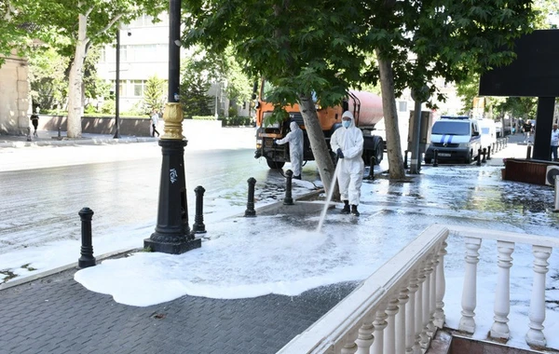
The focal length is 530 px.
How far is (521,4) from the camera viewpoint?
1195 cm

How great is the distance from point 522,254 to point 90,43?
95.9 feet

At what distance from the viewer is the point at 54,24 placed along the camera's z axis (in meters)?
28.5

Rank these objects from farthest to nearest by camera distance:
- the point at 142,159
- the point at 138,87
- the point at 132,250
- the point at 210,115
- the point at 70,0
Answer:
1. the point at 138,87
2. the point at 210,115
3. the point at 70,0
4. the point at 142,159
5. the point at 132,250

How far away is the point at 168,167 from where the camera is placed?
22.9ft

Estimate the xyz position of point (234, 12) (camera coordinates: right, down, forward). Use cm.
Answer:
(-86, -312, 1012)

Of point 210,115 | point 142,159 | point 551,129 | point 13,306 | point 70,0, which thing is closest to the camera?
point 13,306

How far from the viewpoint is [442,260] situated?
4.06m

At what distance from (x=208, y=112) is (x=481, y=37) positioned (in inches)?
1931

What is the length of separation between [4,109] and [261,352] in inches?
1284

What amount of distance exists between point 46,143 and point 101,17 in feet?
25.4

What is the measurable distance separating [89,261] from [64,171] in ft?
35.1

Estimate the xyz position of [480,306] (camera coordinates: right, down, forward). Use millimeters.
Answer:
(1875, 1205, 4988)

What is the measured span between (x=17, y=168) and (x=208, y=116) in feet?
120

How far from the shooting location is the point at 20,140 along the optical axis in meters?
28.5

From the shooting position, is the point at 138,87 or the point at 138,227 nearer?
the point at 138,227

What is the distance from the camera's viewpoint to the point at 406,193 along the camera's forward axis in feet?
45.4

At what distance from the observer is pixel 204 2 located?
10945 millimetres

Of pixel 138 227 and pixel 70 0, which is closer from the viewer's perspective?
pixel 138 227

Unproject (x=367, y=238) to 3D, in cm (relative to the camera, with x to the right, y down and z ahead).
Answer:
(137, 96, 831)

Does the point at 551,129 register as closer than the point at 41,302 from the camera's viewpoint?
No

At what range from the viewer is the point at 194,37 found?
33.7 ft

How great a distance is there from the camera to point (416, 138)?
1877cm
